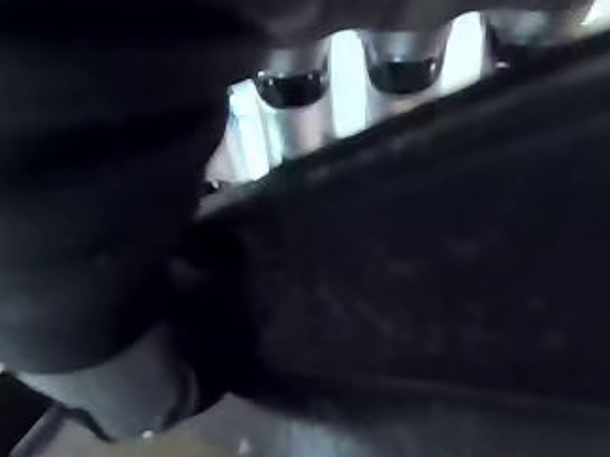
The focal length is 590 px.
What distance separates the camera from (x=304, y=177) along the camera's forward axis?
9.1 cm

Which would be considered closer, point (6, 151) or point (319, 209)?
point (6, 151)

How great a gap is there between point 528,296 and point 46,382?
77 millimetres

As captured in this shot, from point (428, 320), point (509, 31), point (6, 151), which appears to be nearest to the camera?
point (6, 151)

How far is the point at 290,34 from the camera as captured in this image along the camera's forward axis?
3.16 inches

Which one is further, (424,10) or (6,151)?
(424,10)

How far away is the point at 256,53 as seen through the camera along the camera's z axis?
0.077 m

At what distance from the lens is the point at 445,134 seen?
0.079 metres

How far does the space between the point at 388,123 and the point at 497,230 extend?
2.2 cm

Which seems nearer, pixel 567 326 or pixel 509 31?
pixel 567 326

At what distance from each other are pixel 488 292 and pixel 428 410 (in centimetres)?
2.4

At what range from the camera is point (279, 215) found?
9.5 centimetres

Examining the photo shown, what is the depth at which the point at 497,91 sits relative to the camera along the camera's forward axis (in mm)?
77

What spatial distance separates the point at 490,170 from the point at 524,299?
17mm

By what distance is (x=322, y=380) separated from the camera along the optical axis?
0.104 m

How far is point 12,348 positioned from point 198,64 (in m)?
0.053

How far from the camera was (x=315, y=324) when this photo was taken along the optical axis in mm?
98

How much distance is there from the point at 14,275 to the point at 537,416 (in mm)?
74

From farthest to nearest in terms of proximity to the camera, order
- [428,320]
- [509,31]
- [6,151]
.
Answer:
[509,31] > [428,320] > [6,151]

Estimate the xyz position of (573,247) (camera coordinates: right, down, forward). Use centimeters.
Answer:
(3.2, 0.2, 7.3)

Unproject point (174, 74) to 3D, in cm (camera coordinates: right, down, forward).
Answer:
(-1.4, -1.7, 6.7)

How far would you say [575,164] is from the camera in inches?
2.79

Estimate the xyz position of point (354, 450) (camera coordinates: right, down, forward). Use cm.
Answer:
(0.9, 3.9, 10.1)
